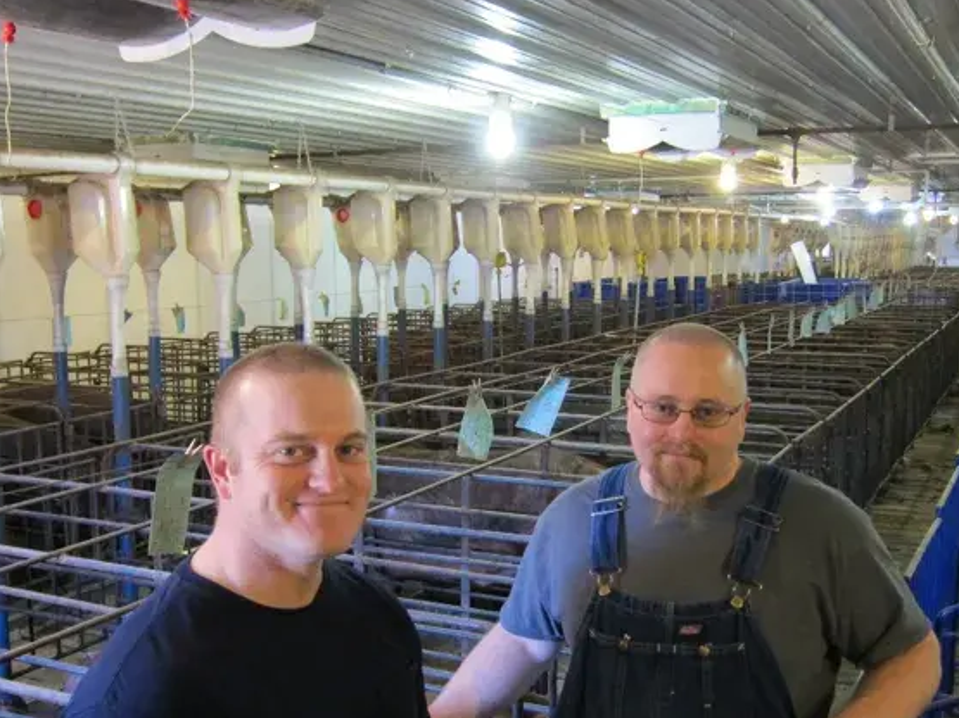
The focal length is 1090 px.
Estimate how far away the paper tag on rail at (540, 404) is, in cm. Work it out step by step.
Edge pixels: (558, 370), (527, 432)
Real size ≈ 35.6 cm
Apparent size = √((558 − 527)² + (432 − 370)²) = 69 px
Distance from the camera = focal length × real size ÷ apparent size = 1090 × 35.6 ÷ 69 = 562.4 cm
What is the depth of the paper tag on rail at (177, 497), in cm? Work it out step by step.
Edge pixels: (181, 452), (161, 558)
Real size ≈ 37.8 cm
Apparent size = √((181 − 161)² + (558 − 452)²) = 108 px
Distance from the camera = focal length × real size ÷ apparent size = 1090 × 37.8 ÷ 108 = 381.5 cm
